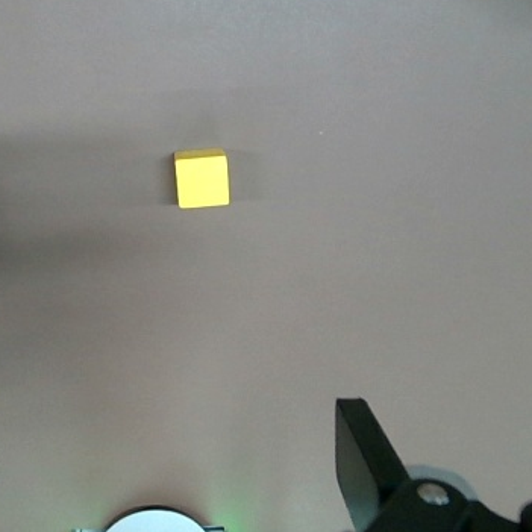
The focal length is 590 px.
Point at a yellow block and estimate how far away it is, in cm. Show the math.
Location: (200, 168)
Edges: (199, 151), (204, 207)
Span in pixels = √((204 - 199)² + (207 - 151)²) = 56 px
True span ≈ 5.5 cm
Distance from the camera = focal length × true span / span in pixels = 590 × 5.5 / 56 = 57.9 cm
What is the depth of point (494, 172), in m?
0.628
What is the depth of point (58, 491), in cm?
70.6
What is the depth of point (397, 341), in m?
0.675
